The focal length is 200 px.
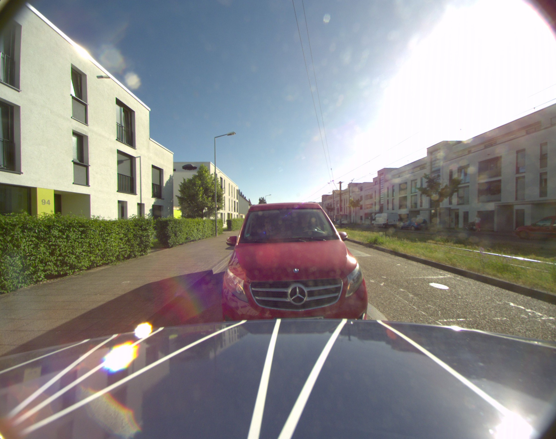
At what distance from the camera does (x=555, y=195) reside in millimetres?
17787

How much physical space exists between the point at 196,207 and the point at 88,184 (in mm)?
7699

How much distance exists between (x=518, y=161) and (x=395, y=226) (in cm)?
1466

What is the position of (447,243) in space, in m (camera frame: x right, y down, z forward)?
(9.74, 1.26, 11.29)

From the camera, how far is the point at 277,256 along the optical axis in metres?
2.68

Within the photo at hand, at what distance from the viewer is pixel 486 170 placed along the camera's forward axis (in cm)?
2453

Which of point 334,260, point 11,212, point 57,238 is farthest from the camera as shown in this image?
point 11,212

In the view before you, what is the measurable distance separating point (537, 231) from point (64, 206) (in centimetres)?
2812

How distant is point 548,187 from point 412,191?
18363 mm

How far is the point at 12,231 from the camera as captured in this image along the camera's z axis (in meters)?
3.79

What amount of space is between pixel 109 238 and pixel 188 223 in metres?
5.46

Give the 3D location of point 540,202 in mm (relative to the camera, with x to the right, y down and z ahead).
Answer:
(21955, -1601, 16385)

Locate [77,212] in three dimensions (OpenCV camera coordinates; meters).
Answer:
(-9.49, -0.44, 9.18)

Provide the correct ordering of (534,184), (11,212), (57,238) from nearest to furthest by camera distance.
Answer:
(57,238) → (11,212) → (534,184)

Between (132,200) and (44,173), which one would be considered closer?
(44,173)

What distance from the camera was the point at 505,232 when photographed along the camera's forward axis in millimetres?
19232

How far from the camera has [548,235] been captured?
41.9 ft

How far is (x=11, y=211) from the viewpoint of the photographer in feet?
23.6

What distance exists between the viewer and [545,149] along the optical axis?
18.5 metres

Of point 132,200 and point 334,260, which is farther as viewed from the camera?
point 132,200

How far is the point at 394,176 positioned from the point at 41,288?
53006mm

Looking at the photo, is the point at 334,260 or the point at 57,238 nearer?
the point at 334,260

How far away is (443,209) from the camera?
87.0ft
